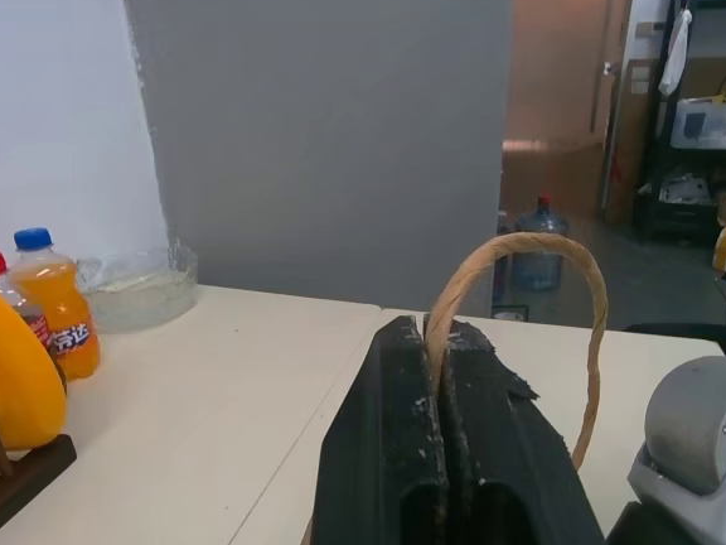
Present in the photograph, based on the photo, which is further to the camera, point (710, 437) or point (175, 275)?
point (175, 275)

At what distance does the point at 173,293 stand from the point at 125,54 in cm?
35.7

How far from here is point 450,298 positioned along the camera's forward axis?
0.279 ft

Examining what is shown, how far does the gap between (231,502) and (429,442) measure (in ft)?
1.12

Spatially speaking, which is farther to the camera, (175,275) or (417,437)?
(175,275)

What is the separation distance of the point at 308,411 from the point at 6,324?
9.38 inches

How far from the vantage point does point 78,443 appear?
41.6 centimetres

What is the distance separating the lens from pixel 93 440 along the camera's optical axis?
1.374ft

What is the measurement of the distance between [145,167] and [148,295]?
255mm

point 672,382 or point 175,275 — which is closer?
point 672,382

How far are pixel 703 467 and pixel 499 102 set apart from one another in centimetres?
67.8

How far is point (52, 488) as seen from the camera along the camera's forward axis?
37.0cm

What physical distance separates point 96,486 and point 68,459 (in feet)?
0.13

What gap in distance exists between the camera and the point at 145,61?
28.78 inches

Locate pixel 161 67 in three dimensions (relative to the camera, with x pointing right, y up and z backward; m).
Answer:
(-0.290, 0.297, -0.731)

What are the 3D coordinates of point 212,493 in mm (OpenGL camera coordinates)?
(-110, -162, -361)

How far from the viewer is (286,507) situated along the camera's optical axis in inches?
13.62

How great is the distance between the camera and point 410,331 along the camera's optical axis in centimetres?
8.3

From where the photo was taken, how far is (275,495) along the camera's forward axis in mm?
357

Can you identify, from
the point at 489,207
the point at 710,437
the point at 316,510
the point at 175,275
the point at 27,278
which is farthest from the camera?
the point at 489,207

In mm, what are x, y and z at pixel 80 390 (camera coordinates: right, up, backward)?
(-276, -115, -488)

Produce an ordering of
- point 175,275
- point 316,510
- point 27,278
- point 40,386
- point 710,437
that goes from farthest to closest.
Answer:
point 175,275, point 27,278, point 40,386, point 710,437, point 316,510

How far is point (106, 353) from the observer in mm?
553
